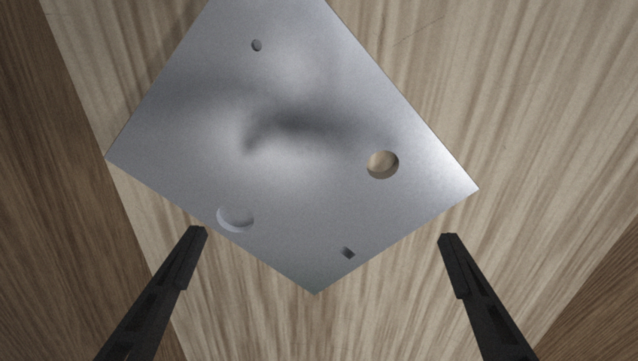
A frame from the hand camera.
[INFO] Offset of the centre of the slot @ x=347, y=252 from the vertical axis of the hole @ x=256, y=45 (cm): 13
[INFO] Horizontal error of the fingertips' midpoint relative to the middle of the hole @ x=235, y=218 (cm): 6
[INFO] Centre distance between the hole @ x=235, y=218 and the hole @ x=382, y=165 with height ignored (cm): 9
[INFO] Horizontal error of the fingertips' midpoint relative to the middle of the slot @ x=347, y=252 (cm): 6
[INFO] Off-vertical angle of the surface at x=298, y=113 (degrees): 90
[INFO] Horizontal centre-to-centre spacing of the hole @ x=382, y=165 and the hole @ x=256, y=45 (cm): 8
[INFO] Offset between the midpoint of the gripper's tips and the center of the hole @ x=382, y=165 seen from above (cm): 3
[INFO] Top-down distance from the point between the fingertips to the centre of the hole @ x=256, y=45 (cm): 7
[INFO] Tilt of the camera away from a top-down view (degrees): 30
